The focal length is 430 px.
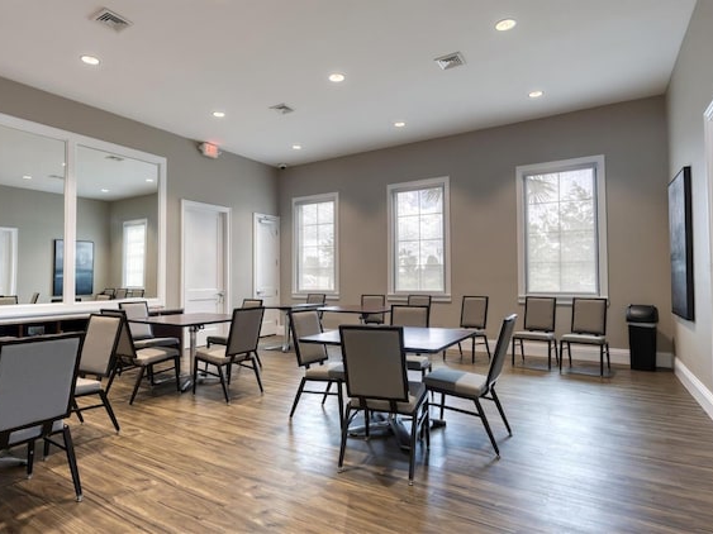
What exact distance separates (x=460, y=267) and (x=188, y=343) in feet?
14.6

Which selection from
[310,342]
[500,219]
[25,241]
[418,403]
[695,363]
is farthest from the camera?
[500,219]

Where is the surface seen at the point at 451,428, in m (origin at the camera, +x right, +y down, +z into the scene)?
(0.72, 1.22, 3.27)

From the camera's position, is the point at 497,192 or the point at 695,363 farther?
the point at 497,192

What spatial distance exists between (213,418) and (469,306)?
397 cm

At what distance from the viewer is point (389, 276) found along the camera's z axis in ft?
24.3

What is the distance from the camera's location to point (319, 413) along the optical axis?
366cm

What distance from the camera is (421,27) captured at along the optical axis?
3832 millimetres

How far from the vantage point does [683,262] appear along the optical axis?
4345mm

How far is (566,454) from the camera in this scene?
9.14 ft

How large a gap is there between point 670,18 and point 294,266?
21.3 feet

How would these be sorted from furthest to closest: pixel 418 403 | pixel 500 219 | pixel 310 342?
pixel 500 219
pixel 310 342
pixel 418 403

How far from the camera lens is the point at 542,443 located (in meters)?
2.98

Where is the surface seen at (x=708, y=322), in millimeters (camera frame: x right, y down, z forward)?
(2889, 452, 3599)

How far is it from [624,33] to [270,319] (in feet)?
22.3

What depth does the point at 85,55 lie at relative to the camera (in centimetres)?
415

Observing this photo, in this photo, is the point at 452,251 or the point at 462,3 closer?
the point at 462,3

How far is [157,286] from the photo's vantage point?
244 inches

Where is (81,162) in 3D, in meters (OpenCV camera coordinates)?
(-3.47, -1.32, 5.34)

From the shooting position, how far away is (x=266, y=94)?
5214mm

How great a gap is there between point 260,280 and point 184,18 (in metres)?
5.14

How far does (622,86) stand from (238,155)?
5.87 meters
